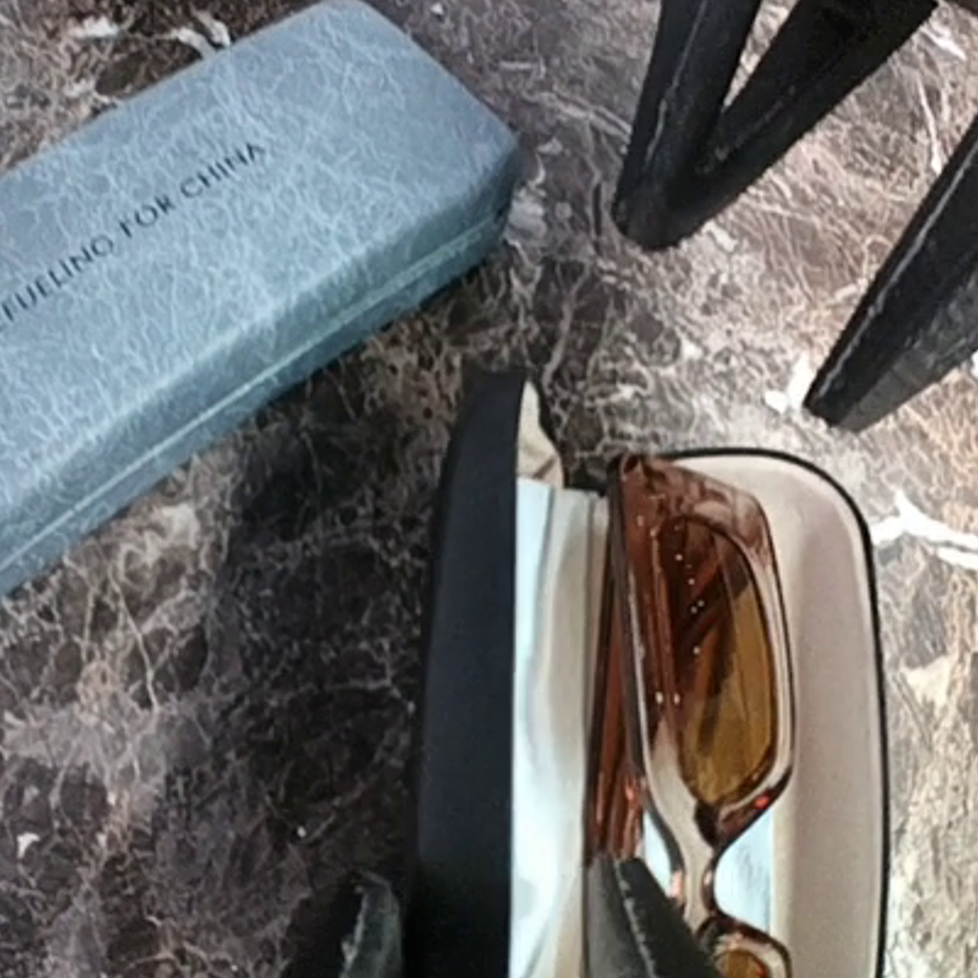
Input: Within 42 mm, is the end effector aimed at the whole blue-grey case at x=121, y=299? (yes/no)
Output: No.
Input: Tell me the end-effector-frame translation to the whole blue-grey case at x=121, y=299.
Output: 67 mm left / 55 mm up / 77 mm forward.
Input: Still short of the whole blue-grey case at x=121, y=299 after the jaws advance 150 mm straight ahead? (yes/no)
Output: No.
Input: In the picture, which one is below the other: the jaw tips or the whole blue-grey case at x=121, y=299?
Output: The jaw tips.
